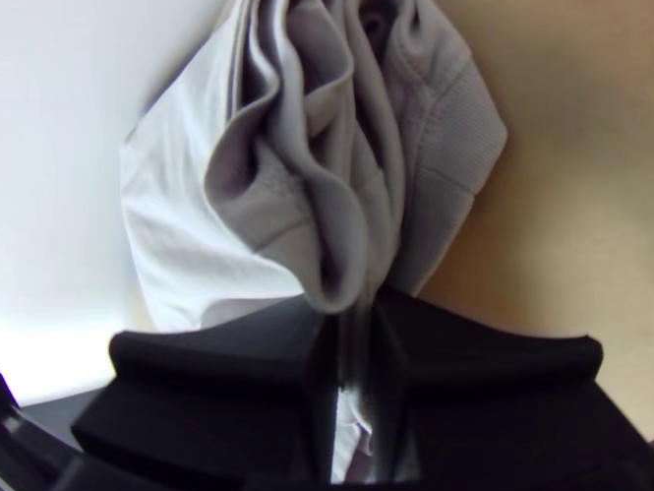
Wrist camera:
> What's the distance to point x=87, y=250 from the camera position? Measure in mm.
Roughly 381mm from the viewpoint.
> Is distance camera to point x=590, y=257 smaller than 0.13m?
Yes.
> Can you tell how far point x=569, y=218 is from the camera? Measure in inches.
Roughly 2.8in.
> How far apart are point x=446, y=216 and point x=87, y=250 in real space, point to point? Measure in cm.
Roughly 46.7cm in a straight line.
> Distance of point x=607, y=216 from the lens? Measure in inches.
About 2.5in.
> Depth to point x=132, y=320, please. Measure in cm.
Estimated at 65.4cm.
